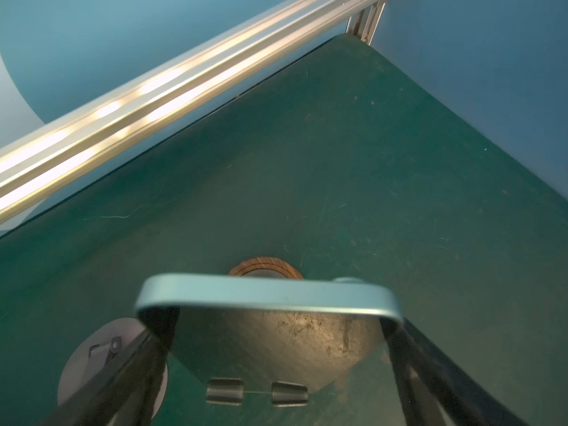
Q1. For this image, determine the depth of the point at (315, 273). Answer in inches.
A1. 9.2 inches.

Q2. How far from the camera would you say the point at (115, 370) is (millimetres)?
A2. 69 millimetres.

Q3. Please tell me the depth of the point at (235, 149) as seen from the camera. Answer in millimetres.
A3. 276 millimetres.

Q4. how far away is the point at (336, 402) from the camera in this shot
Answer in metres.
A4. 0.203 metres.

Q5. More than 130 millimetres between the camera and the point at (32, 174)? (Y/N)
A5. Y.

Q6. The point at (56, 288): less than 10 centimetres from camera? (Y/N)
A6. N.

